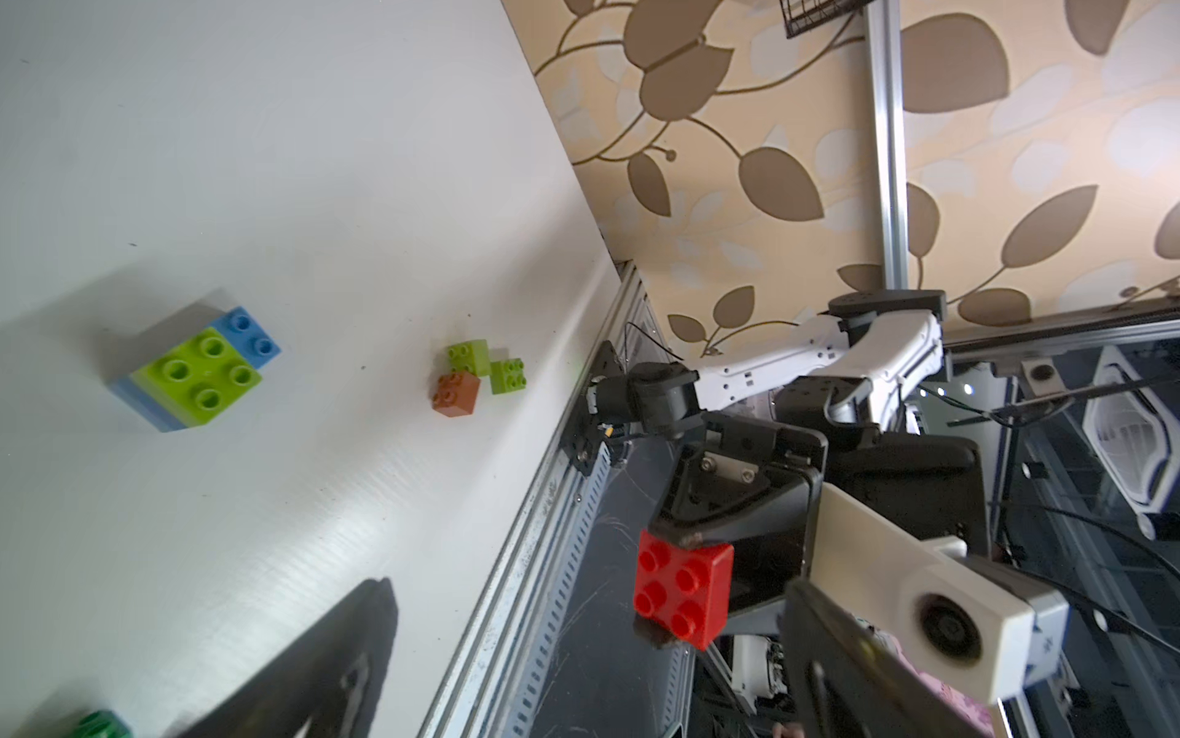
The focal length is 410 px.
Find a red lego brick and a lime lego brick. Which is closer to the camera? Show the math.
Red lego brick: pixel (682, 580), depth ≈ 15.4 cm
Lime lego brick: pixel (510, 380), depth ≈ 41.5 cm
Compare the depths: 15.4 < 41.5
Closer: red lego brick
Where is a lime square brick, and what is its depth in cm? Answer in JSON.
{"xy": [203, 375], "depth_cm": 18.7}
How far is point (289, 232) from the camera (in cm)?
27.9
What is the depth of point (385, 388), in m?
0.324
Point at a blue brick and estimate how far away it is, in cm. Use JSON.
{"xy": [235, 324], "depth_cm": 22.9}
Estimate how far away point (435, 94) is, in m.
0.407
